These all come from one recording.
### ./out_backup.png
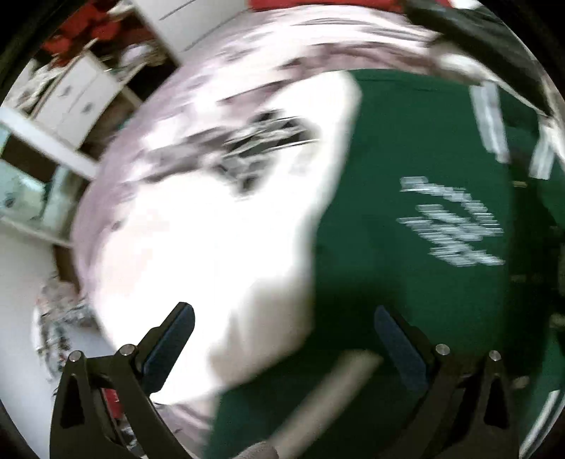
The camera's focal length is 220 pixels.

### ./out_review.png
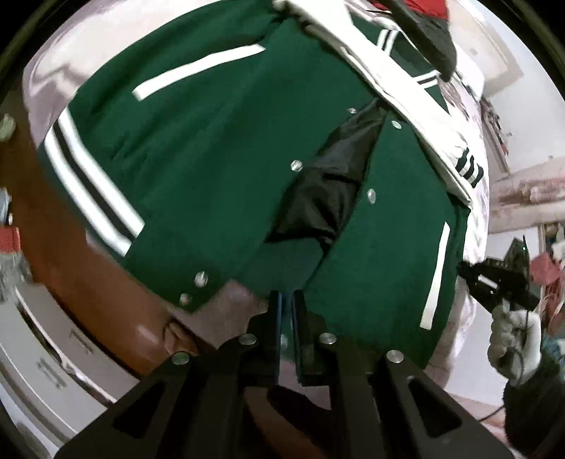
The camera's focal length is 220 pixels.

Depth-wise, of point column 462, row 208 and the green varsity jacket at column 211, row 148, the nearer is the green varsity jacket at column 211, row 148.
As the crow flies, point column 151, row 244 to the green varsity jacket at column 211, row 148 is three inches.
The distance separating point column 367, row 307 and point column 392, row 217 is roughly four inches.
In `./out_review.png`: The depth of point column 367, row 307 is seven inches.
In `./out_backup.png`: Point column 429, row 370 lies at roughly two inches from the camera.
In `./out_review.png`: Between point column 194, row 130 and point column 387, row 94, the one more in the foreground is point column 194, row 130.
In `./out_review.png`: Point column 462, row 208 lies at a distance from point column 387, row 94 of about eight inches.
